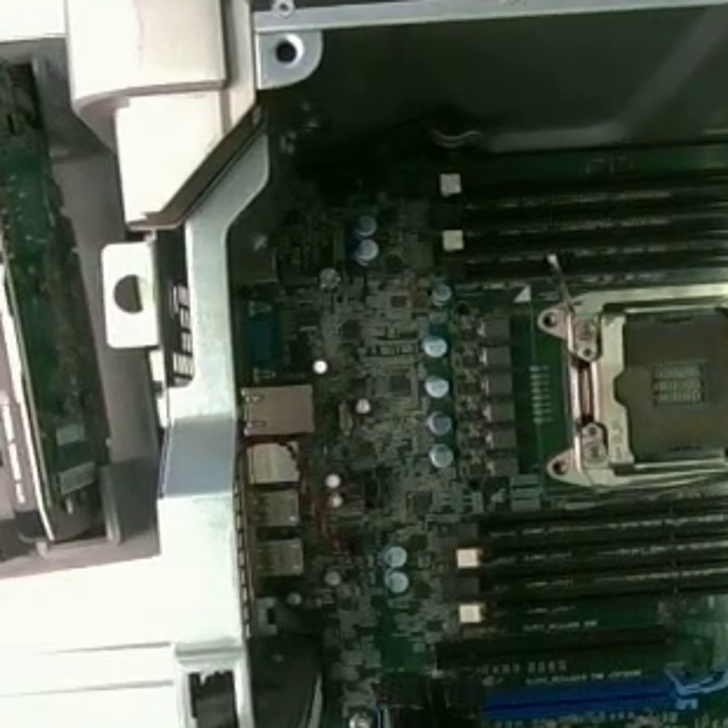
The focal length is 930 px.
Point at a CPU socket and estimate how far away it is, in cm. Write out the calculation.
Pixel: (677, 365)
Opposite edges: (670, 285), (682, 484)
Size in the image = sqrt((682 - 670)**2 + (484 - 285)**2) = 199 px
Physical size ~ 7.6 cm
Depth = focal length * physical size / size in the image = 930 * 7.6 / 199 = 35.5 cm
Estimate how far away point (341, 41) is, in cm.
21.0
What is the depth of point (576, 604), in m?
0.355
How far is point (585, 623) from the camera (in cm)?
35.6
